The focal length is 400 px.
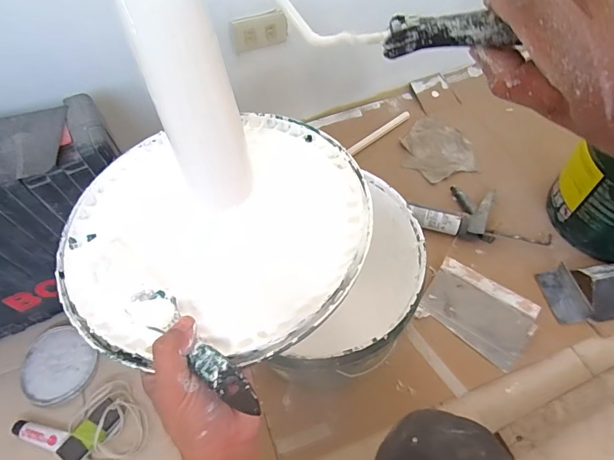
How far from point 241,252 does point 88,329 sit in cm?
14.4

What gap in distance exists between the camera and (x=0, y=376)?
0.811 meters

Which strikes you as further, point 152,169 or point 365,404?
point 365,404

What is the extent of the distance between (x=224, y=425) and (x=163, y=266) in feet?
0.475

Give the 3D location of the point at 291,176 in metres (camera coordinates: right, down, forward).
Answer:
(-0.017, -0.058, 0.434)

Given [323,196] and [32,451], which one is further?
[32,451]

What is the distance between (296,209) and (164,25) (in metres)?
0.200

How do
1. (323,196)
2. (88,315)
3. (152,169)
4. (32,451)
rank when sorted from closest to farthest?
(88,315), (323,196), (152,169), (32,451)

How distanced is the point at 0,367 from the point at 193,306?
0.746 m

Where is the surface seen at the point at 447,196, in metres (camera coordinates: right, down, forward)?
(0.351, -0.083, 1.001)

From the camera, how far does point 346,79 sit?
124.1cm

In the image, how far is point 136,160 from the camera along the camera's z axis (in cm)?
46.3

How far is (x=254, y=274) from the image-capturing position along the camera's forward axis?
0.366 metres

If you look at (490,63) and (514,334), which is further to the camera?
(514,334)

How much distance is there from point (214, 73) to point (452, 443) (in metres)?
0.365

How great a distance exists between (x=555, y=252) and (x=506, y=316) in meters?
0.212

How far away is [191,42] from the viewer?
0.921ft

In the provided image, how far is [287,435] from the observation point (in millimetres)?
738

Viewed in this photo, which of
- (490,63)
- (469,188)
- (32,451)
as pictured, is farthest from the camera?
(469,188)

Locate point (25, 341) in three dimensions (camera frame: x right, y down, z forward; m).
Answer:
(-0.588, 0.233, 0.839)

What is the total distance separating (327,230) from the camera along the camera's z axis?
0.383 meters

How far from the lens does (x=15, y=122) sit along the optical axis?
2.009 feet

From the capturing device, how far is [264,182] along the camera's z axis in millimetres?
437
